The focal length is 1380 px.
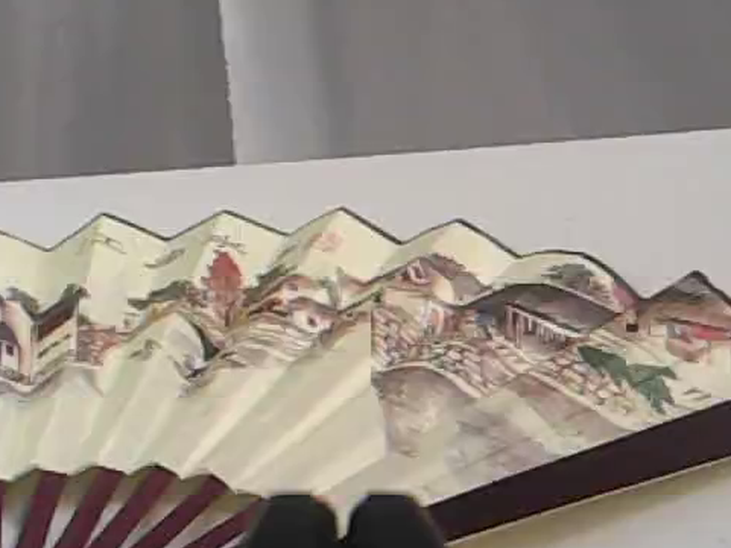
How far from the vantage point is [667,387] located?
479mm

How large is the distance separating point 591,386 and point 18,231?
0.989 ft

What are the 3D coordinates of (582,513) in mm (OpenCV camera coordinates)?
(68, 75, 431)

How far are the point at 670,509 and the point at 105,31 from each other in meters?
1.083

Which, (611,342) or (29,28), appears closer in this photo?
(611,342)

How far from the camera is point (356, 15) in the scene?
1.397 m

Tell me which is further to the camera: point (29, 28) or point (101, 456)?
point (29, 28)

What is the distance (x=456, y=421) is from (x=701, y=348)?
0.317ft

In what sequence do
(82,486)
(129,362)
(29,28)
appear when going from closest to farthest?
(82,486), (129,362), (29,28)

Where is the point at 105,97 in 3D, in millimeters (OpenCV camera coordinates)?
(-273, -185, 1431)

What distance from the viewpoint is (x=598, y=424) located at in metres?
0.463

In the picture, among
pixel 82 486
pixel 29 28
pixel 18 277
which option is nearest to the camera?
pixel 82 486

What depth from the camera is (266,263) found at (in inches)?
23.14

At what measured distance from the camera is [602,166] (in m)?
0.653

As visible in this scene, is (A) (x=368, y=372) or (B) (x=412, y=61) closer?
(A) (x=368, y=372)

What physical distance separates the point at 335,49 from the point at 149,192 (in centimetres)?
76.3

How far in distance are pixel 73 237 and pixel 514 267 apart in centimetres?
20.7

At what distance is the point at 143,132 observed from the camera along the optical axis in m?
1.450

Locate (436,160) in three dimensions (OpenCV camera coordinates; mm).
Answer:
(35, -57, 679)

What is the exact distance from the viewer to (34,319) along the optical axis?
560mm

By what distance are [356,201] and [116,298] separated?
0.434 ft

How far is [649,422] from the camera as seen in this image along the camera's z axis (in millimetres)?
462

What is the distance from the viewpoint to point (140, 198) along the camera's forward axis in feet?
2.212
